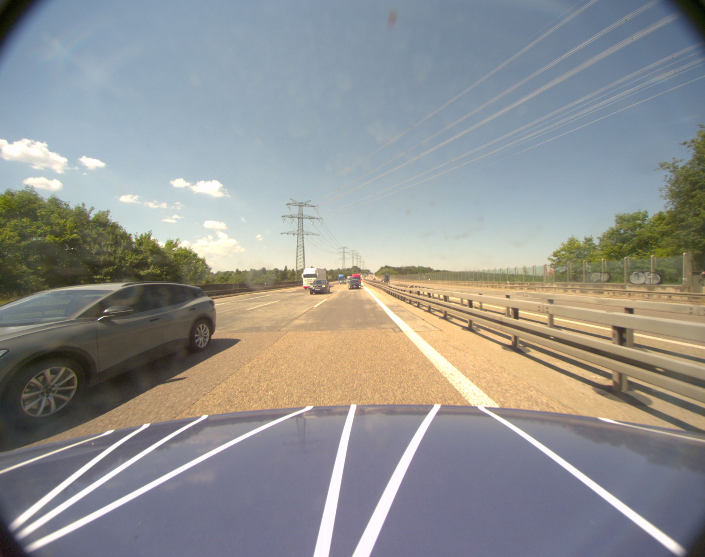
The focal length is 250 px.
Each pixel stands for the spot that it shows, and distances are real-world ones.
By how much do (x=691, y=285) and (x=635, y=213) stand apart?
1015cm

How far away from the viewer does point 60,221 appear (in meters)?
19.3

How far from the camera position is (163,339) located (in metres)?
4.50

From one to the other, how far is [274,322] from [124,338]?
6264 millimetres

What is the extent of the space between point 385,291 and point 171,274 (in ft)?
70.4

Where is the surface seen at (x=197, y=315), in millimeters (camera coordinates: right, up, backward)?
(-3475, -767, -5500)

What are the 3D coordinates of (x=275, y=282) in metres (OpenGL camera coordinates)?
(-15.24, -0.21, -47.88)

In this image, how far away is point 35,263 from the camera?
18.6 metres

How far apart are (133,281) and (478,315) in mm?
26392

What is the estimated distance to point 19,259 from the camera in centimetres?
1902

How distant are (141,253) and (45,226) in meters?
5.87

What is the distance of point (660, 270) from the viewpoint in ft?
71.8

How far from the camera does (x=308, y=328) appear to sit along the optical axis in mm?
8627

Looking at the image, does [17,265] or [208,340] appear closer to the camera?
[208,340]

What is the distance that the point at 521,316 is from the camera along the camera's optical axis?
4686mm

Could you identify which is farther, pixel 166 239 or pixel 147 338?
pixel 166 239

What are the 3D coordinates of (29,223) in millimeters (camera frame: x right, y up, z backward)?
(-23431, 4169, -17886)

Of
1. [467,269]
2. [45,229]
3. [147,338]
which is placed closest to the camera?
[147,338]

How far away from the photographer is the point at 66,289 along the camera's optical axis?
1981cm

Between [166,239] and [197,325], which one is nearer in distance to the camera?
[197,325]

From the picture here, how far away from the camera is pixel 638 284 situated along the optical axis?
21.9 m

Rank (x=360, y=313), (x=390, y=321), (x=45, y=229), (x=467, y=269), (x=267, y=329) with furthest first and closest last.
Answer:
1. (x=467, y=269)
2. (x=45, y=229)
3. (x=360, y=313)
4. (x=390, y=321)
5. (x=267, y=329)

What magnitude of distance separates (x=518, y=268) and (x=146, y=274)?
153 feet
